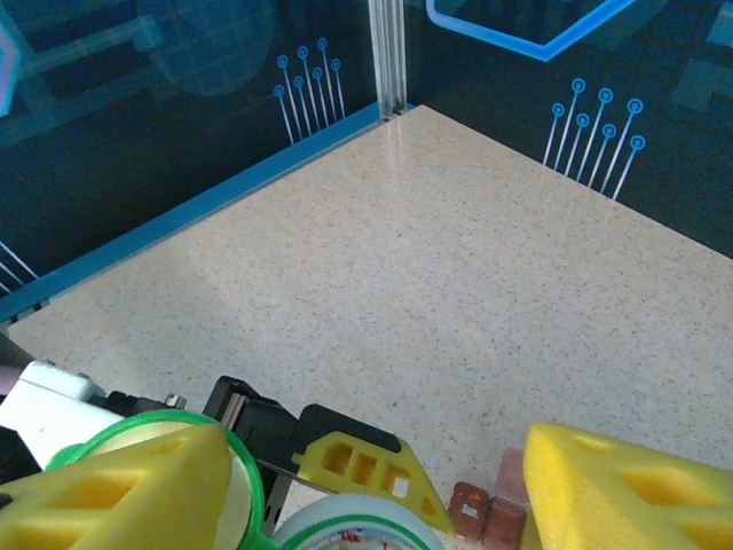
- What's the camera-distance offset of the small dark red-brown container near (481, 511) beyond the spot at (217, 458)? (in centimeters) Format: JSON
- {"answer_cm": 26.1}
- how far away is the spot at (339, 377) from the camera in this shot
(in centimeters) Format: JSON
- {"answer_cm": 46.3}
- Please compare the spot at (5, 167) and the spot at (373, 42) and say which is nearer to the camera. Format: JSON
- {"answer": "spot at (5, 167)"}
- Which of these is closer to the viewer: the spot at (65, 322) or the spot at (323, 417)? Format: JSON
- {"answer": "spot at (323, 417)"}
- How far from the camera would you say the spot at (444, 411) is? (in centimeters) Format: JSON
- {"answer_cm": 42.8}
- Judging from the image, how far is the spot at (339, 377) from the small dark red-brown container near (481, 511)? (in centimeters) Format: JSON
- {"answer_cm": 18.3}
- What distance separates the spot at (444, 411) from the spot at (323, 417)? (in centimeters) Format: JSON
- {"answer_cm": 28.7}
